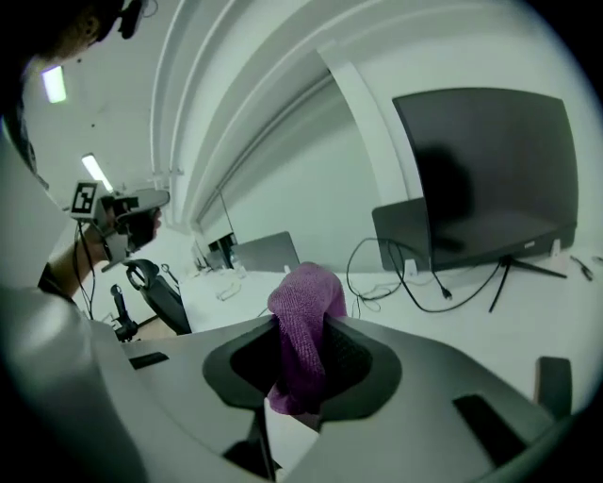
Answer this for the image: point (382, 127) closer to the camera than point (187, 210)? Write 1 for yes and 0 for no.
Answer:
1
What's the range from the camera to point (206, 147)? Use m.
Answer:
about 1.062 m
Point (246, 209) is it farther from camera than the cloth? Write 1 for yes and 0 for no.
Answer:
1
